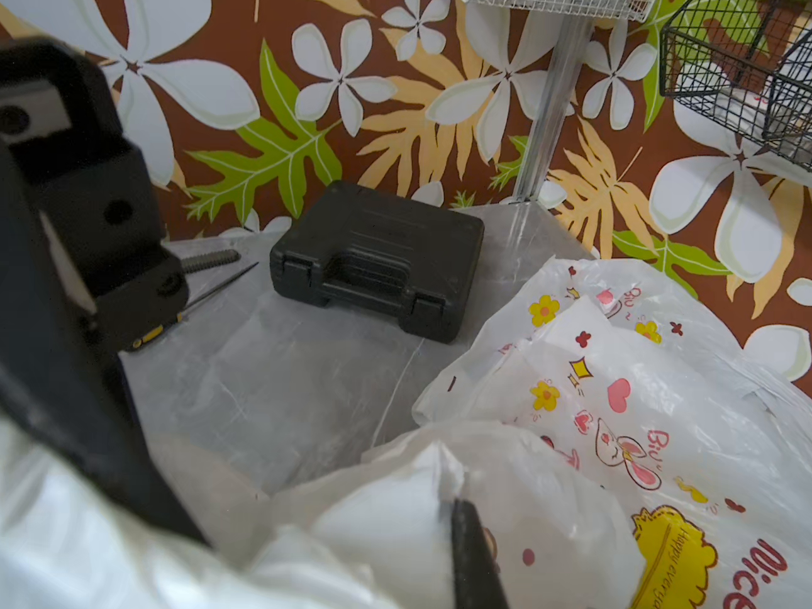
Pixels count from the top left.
Prompt: In this picture, how far from the camera is the black case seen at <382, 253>? Tell me briefly.
Response: The depth of the black case is 50.6cm.

Prompt: To get my fingers lined up with the black case, which way and how far do I move sideways? Use a full sentence.
Response: The left/right gap between the gripper fingers and the black case measures 8.3cm to the left.

Prompt: How much do the fingers need to go left or right to get in line with the plastic bag seen at <604, 363>? Use a full sentence.
Response: The TCP must translate sideways to align with the plastic bag seen at <604, 363>, by 14.9cm to the right.

Prompt: Tell me the along-axis distance from the gripper's tips to the plastic bag seen at <604, 363>. Use a full sentence.
Response: The remaining forward travel before the fingers are even with the plastic bag seen at <604, 363> is 27.7cm.

